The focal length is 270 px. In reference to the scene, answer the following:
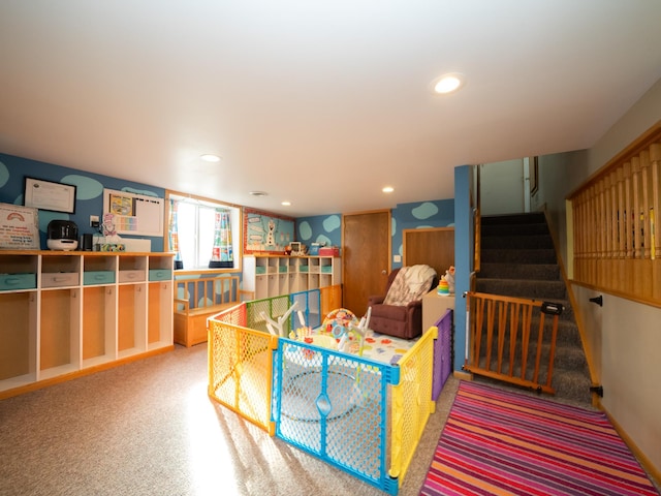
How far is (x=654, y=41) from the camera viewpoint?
3.81 ft

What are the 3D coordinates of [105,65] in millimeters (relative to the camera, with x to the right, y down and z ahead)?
(-1095, -889, 1303)

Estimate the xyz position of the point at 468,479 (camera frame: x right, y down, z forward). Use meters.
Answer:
(0.77, 1.30, 1.50)

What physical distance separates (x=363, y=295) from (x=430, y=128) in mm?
3886

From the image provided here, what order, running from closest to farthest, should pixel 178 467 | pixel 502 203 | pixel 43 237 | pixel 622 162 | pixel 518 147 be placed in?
1. pixel 178 467
2. pixel 622 162
3. pixel 518 147
4. pixel 43 237
5. pixel 502 203

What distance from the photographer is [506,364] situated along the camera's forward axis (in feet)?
8.82

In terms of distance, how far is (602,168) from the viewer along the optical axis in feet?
6.88

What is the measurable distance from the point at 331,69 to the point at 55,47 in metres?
1.23

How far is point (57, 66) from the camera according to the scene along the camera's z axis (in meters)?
1.31

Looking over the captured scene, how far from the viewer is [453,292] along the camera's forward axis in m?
3.15

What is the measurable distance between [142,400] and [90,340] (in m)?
1.38

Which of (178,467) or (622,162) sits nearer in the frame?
(178,467)

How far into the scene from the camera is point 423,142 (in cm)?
221

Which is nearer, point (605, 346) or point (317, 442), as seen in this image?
point (317, 442)

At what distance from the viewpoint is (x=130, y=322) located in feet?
11.2

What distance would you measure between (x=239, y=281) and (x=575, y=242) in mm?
4732

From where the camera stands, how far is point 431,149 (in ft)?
7.78

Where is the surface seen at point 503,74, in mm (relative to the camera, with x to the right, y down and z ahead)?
(878, -878, 1356)

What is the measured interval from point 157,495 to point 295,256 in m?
4.29

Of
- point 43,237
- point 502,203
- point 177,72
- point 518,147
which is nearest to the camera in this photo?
point 177,72

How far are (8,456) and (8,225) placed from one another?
6.40 feet

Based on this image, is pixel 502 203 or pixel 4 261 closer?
pixel 4 261

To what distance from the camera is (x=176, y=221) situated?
4.04 metres
